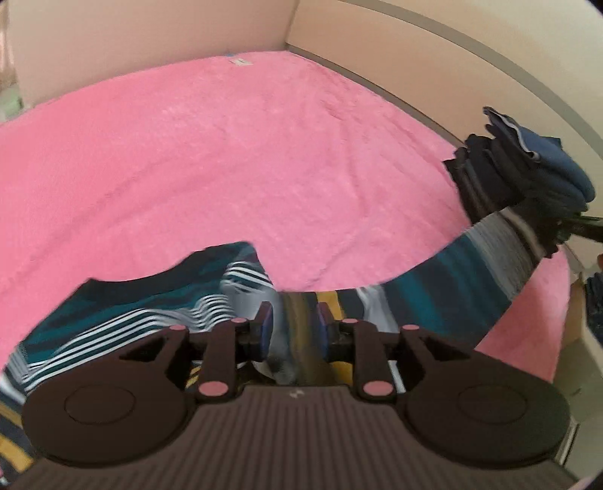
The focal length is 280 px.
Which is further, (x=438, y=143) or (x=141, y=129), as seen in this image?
(x=438, y=143)

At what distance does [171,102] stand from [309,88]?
1.179 feet

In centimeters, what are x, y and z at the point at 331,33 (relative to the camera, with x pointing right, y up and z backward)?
(10.3, 83.1, -82.6)

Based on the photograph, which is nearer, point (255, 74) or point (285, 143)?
point (285, 143)

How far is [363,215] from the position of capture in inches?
15.98

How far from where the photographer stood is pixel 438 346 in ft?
0.276

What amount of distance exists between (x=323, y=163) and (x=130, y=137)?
37.5 cm

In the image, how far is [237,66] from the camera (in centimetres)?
71.4

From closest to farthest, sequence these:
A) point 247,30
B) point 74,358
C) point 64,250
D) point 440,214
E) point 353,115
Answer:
point 74,358 < point 64,250 < point 440,214 < point 353,115 < point 247,30

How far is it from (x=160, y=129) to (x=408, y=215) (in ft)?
1.582

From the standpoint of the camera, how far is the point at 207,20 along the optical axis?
71.4 centimetres

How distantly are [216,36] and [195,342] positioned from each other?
1.130 m

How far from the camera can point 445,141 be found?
636 millimetres

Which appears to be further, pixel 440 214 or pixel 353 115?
pixel 353 115

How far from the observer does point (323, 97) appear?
0.637 meters

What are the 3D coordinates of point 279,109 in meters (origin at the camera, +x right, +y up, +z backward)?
(-0.055, 0.312, -0.561)

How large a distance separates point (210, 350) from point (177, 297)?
222 millimetres

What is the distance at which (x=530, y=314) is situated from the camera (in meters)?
0.368

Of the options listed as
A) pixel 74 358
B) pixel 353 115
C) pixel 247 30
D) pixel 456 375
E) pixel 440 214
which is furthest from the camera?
pixel 247 30

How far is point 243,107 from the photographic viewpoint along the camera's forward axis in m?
0.547

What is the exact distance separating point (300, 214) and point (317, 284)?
0.360 ft

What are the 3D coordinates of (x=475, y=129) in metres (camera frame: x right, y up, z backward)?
(0.544, 0.388, -0.709)

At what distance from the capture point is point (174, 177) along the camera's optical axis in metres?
0.385
